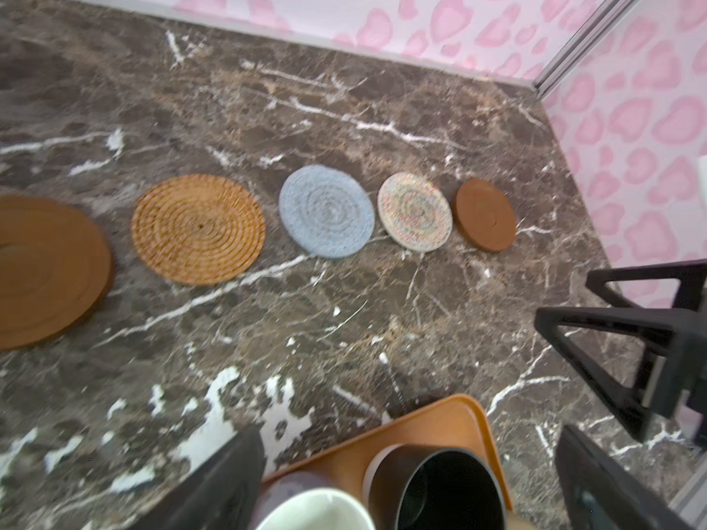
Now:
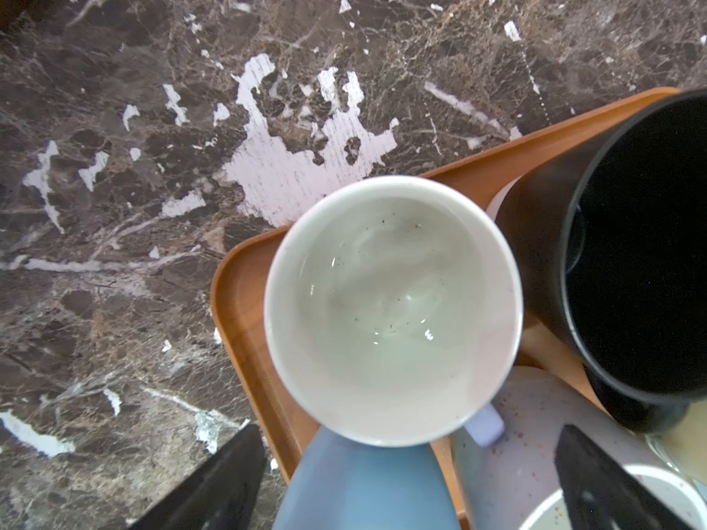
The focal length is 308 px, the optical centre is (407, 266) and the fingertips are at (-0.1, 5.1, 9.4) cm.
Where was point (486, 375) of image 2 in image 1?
out of view
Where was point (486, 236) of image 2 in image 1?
[359, 521]
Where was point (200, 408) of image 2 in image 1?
out of view
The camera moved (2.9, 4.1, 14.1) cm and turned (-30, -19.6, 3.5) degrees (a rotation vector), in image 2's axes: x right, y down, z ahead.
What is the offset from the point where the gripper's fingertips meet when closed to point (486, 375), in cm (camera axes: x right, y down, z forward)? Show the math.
In image 1: out of view, so can't triangulate
Estimated depth: about 11.0 cm
Right of the camera: about 2.8 cm
Down from the camera: about 3.6 cm
Offset = (right, down, depth) - fingertips = (2.8, 3.6, 11.0) - (-0.1, 5.1, 9.4) = (2.9, -1.5, 1.6) cm
Between the fingers? no
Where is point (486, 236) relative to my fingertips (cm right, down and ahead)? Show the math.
In image 1: (359, 521)
Lens distortion: small, but non-square pixels can throw off triangulation
Estimated depth: about 10.3 cm
Right of the camera = (x - centre x) * depth / focal length = (486 - 407) * 10.3 / 308 = 2.6 cm
Down from the camera = (y - centre y) * depth / focal length = (236 - 266) * 10.3 / 308 = -1.0 cm
Offset = (right, down, depth) - fingertips = (2.6, -1.0, 10.3) - (-0.1, 5.1, 9.4) = (2.7, -6.1, 0.9) cm
Between the fingers? no
